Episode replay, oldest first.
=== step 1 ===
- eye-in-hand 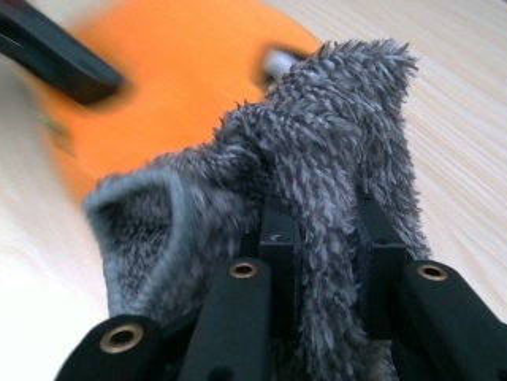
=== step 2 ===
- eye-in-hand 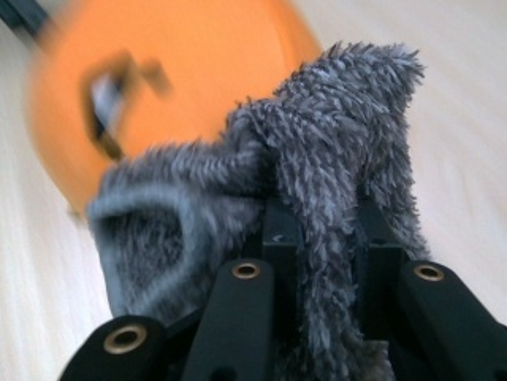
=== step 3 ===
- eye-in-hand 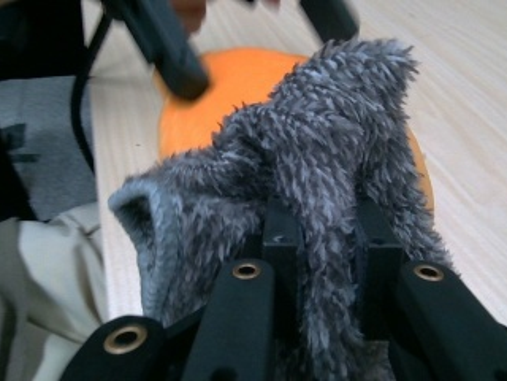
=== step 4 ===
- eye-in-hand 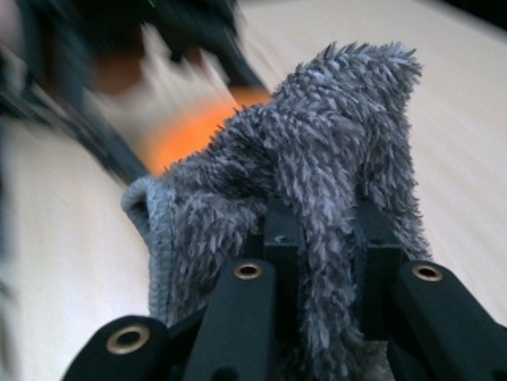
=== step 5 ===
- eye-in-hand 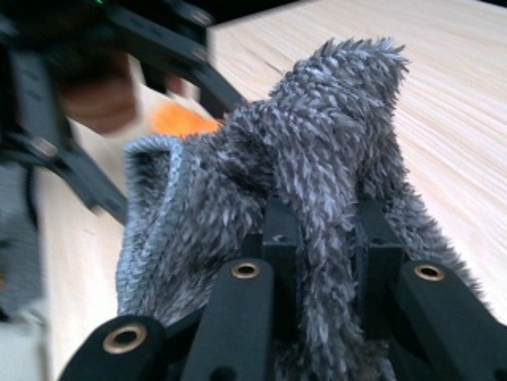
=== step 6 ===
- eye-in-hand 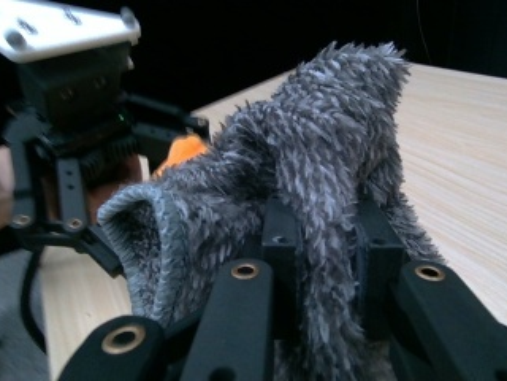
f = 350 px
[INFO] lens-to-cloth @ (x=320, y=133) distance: 8.4 cm
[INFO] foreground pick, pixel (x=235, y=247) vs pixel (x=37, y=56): pixel (x=235, y=247)
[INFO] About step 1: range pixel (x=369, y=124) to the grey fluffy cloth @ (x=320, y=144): 1.7 cm
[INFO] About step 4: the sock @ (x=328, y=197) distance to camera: 8.1 cm
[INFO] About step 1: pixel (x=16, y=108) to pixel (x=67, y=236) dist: 10.8 cm
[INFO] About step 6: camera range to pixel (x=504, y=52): 127.4 cm
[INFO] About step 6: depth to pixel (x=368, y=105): 8.8 cm
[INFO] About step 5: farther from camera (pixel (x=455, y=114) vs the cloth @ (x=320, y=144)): pixel (x=455, y=114)
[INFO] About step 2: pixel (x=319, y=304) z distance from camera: 7.4 cm
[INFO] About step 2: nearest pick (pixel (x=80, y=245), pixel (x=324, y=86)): pixel (x=324, y=86)
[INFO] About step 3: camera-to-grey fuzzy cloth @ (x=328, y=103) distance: 8.5 cm
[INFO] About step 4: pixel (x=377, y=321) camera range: 7.4 cm
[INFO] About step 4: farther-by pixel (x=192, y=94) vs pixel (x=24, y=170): 7.7 cm
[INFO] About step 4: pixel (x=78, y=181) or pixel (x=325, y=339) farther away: pixel (x=78, y=181)
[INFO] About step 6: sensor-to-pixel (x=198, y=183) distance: 9.0 cm
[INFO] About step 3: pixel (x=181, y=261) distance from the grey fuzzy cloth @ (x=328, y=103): 5.5 cm
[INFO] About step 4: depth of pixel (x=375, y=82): 8.8 cm
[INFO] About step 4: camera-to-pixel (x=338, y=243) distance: 7.8 cm
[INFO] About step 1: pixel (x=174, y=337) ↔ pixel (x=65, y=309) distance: 11.1 cm
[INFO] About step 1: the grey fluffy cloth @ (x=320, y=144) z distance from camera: 8.7 cm
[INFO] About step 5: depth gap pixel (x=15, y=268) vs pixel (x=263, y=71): 74.8 cm
